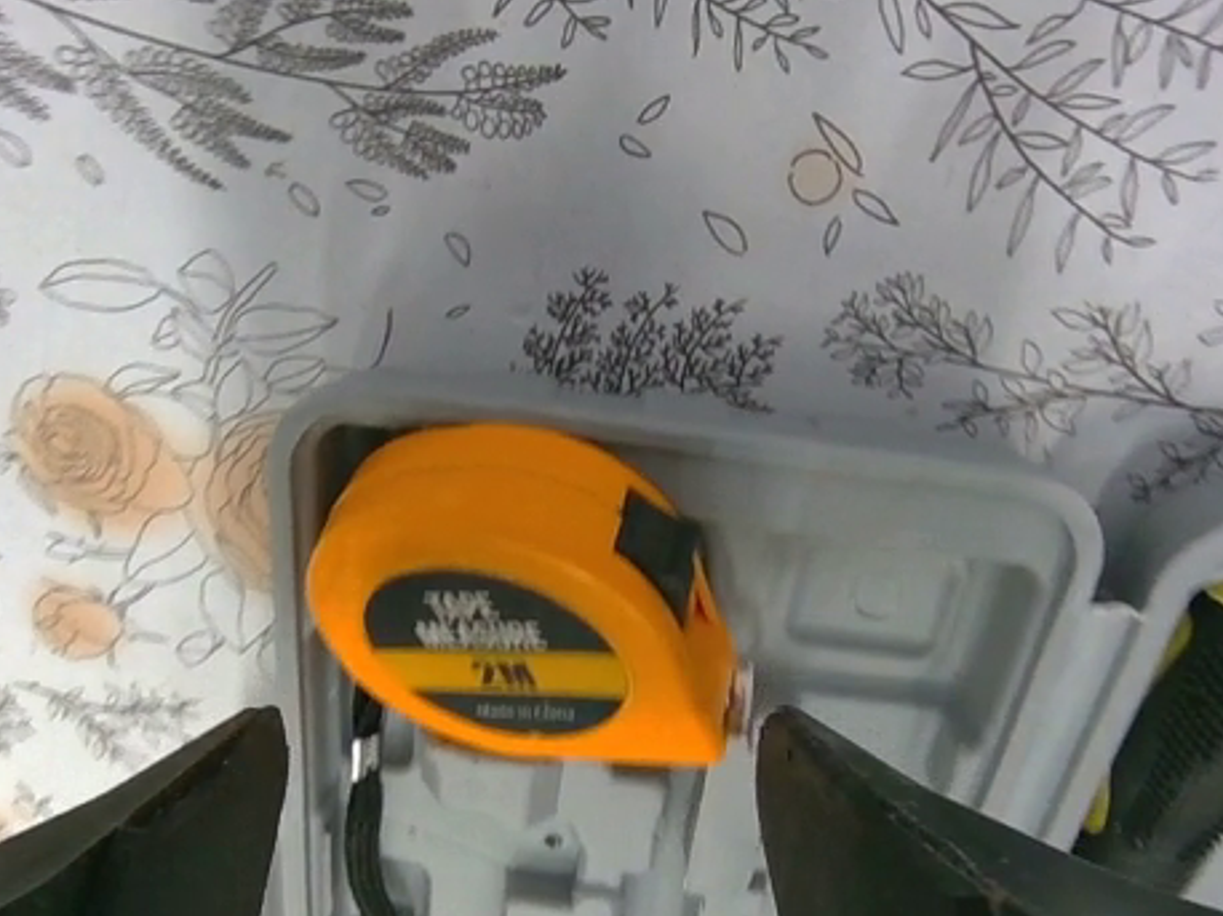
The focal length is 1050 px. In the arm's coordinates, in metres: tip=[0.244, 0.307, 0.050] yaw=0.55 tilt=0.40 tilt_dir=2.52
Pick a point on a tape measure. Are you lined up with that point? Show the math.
Tape measure: pixel (503, 583)
Spot straight below the gripper: (528, 693)
Gap right in the picture ~ -0.001 m
Gap up in the picture ~ 0.023 m
Picture right, in the arm's axes = (cos(yaw), sin(yaw)) = (cos(0.55), sin(0.55)) = (0.853, 0.523)
Picture up, in the arm's axes = (-sin(yaw), cos(yaw)) = (-0.523, 0.853)
Move = gap right * picture right + gap up * picture up = -0.001 * (0.853, 0.523) + 0.023 * (-0.523, 0.853) = (-0.013, 0.019) m
Goal = tip + move = (0.244, 0.307) + (-0.013, 0.019) = (0.231, 0.326) m
Distance to move = sqrt((-0.013)**2 + 0.019**2) = 0.023 m
Lined up (within 0.02 m)? 0.023 >= 0.02, so no
